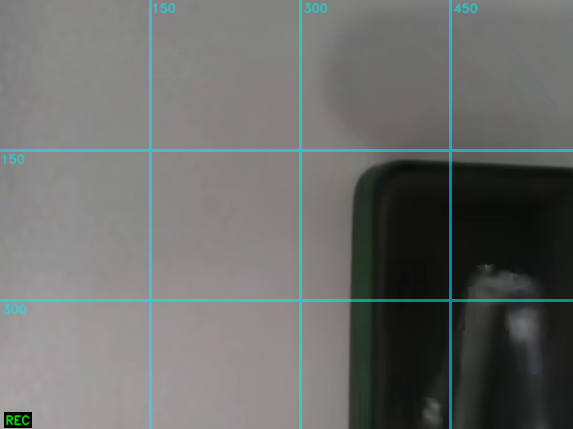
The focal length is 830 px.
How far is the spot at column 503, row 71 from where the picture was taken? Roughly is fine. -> The depth is 9 inches.
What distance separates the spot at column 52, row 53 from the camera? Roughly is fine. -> I'd say 8 inches.
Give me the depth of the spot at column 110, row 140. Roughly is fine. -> Its depth is about 8 inches.
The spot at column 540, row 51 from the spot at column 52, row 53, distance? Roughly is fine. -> Close to 5 inches.
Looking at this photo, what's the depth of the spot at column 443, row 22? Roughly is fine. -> Roughly 9 inches.
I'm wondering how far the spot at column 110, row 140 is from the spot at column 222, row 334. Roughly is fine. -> Straight line: 2 inches.
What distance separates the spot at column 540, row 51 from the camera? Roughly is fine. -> That's 9 inches.
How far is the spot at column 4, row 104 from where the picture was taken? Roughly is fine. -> Somewhere near 8 inches.
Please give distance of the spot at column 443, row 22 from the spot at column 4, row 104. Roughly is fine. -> My estimate is 5 inches.
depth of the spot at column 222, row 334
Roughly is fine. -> It's roughly 9 inches from the lens.
